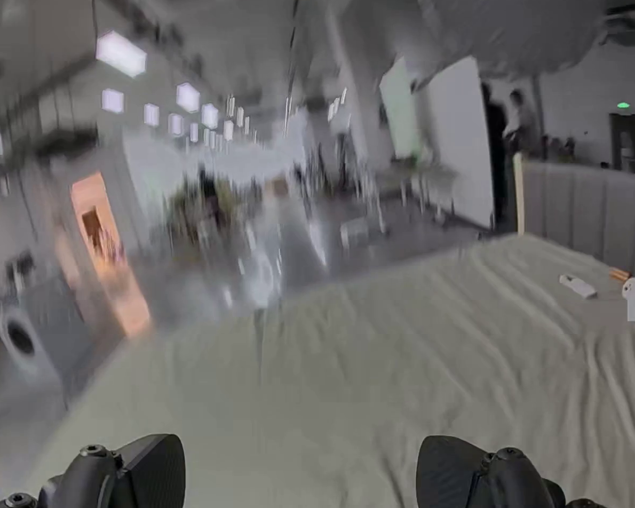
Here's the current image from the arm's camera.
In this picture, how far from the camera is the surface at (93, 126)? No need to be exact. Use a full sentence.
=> The depth of the surface at (93, 126) is 5.9 m.
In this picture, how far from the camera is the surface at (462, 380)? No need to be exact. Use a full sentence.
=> The depth of the surface at (462, 380) is 0.6 m.
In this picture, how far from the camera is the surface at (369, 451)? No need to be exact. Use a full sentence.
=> The depth of the surface at (369, 451) is 0.4 m.
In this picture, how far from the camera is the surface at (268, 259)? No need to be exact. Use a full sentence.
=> The depth of the surface at (268, 259) is 3.8 m.
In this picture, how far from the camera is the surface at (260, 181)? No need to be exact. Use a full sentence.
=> The depth of the surface at (260, 181) is 7.5 m.
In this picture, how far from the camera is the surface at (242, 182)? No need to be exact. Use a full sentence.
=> The depth of the surface at (242, 182) is 7.4 m.
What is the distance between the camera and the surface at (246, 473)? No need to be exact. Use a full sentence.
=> Seen from the camera, the surface at (246, 473) lies at a depth of 0.4 m.
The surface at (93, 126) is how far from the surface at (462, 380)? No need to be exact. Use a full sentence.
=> The actual distance between the surface at (462, 380) and the surface at (93, 126) is close to 8.7 m.
